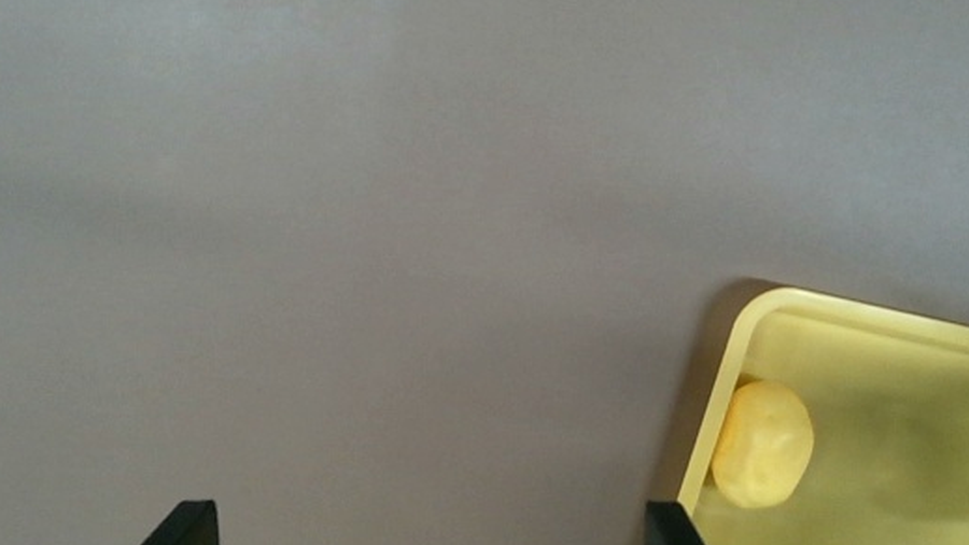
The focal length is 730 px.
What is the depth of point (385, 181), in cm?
49.9
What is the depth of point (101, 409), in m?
0.542
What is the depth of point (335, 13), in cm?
47.3
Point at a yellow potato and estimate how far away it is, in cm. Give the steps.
Location: (764, 445)
Opposite edges: (745, 506), (784, 387)
Apparent size = sqrt((784 - 745)^2 + (506 - 387)^2) = 125 px
Real size ≈ 8.8 cm
Distance from the camera = focal length * real size / apparent size = 730 * 8.8 / 125 = 51.4 cm
